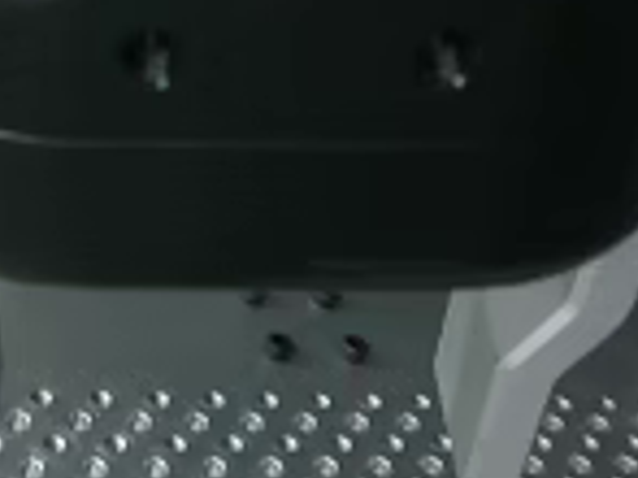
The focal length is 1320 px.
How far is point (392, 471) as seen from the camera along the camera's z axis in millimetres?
437

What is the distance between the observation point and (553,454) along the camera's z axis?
47.3 cm

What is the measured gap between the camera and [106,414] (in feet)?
1.348

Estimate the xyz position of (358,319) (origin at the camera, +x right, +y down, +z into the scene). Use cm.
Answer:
(1.5, 3.0, 50.1)

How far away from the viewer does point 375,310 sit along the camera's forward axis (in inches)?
20.03

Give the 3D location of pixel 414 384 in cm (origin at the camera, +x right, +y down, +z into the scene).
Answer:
(3.4, 5.2, 48.0)

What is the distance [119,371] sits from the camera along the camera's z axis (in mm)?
430

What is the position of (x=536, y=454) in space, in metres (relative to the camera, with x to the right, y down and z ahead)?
(0.075, 0.075, 0.470)

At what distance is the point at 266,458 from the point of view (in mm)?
422

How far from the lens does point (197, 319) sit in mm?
467

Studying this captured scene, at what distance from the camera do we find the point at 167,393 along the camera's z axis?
429mm

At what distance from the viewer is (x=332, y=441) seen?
1.440ft
